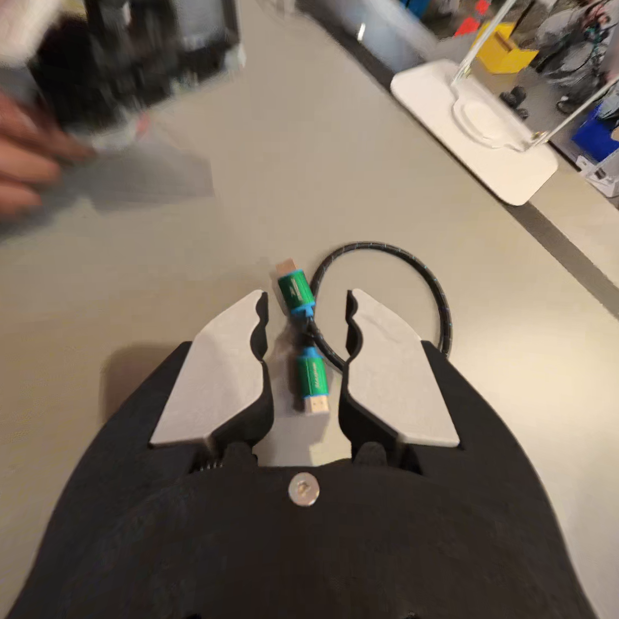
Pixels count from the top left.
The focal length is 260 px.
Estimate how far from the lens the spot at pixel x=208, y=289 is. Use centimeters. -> 18.4 cm, roughly.
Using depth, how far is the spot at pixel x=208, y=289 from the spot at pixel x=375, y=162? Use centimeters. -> Best guess: 21.9 cm.
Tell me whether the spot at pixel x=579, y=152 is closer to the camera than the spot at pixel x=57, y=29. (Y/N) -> N
